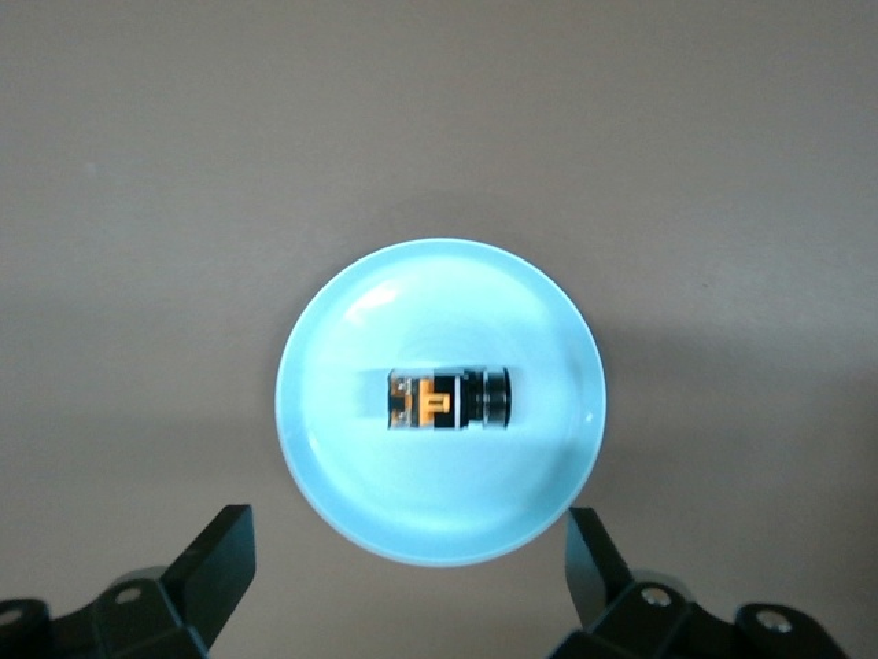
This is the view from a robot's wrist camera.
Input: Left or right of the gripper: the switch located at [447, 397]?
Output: Right
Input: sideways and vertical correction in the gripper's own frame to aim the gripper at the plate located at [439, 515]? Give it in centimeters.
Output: 0.8 cm to the right, then 5.7 cm down
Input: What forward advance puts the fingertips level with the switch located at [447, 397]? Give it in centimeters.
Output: 11.8 cm
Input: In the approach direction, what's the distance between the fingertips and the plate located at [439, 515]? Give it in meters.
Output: 0.146 m
